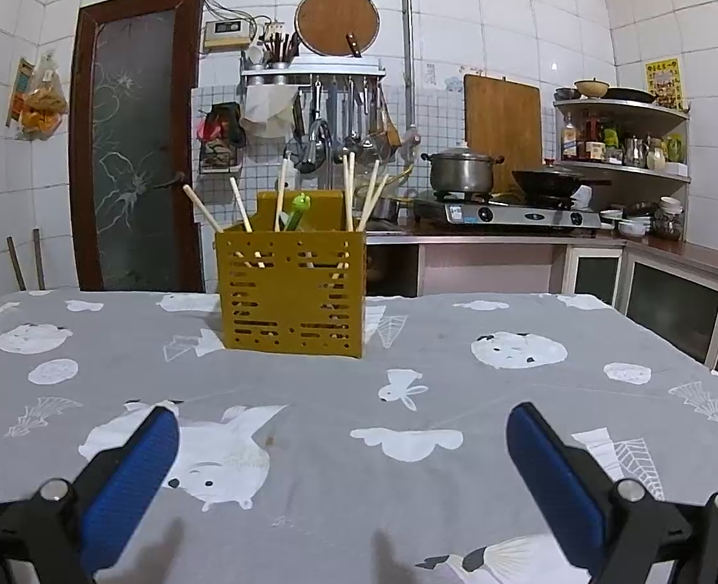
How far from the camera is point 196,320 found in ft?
1.583

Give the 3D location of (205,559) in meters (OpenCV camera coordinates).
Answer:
(-0.077, 0.137, 0.159)

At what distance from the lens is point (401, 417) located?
0.299 meters

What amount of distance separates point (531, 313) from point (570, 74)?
6.335 feet

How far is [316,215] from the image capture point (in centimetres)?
44.6

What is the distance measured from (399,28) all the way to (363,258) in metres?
1.628

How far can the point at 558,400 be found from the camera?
30.9cm

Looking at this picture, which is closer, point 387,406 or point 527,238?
point 387,406

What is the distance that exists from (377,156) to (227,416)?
4.858 feet

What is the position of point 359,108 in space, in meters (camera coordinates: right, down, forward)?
(0.006, -0.763, 1.542)

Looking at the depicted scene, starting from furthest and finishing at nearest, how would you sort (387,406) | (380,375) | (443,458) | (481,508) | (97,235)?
(97,235) → (380,375) → (387,406) → (443,458) → (481,508)

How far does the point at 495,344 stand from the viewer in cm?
42.3

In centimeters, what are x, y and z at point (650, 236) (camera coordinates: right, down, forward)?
(134.0, -25.0, 145.4)

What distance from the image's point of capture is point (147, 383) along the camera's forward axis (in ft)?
1.077

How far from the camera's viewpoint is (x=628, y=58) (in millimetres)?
1617

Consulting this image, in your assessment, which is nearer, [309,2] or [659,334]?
[659,334]

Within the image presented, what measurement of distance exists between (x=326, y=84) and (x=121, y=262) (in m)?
1.215

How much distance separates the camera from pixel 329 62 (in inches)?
57.66

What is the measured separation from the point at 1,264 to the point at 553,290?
7.417ft

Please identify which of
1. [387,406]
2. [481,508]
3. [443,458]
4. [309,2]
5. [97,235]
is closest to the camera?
[481,508]

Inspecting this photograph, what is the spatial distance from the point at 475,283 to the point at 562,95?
1226mm

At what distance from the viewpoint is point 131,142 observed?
1.466 m

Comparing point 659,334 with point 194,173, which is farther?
point 194,173
